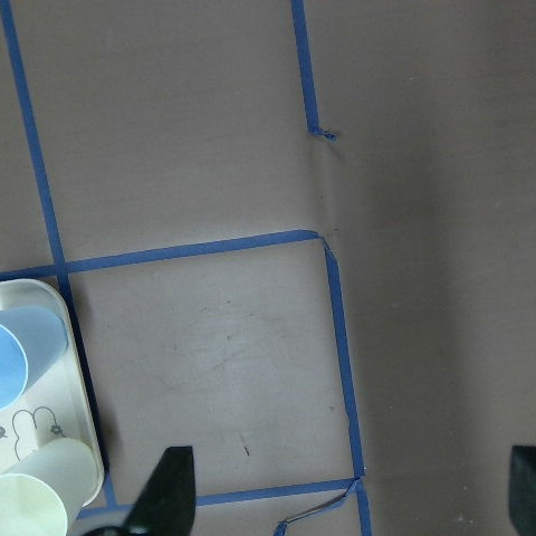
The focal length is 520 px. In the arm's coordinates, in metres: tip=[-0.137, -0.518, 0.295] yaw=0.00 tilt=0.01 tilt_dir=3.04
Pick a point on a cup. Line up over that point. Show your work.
Cup: at (2, 369)
Going straight down, the gripper lands at: (337, 296)
Gap right in the image ≈ -0.293 m
Gap up in the image ≈ -0.056 m
Image right, in the arm's axes = (cos(yaw), sin(yaw)) = (cos(0.00), sin(0.00)) = (1.000, 0.000)
Image up, in the arm's axes = (-sin(yaw), cos(yaw)) = (0.000, 1.000)
Move = gap right * image right + gap up * image up = -0.293 * (1.000, 0.000) + (-0.056) * (0.000, 1.000) = (-0.293, -0.056) m
Goal = tip + move = (-0.137, -0.518) + (-0.293, -0.056) = (-0.430, -0.574) m
Length of the move = sqrt((-0.293)^2 + (-0.056)^2) = 0.298 m
Lined up already (within 0.02 m)? 0.298 >= 0.02, so no
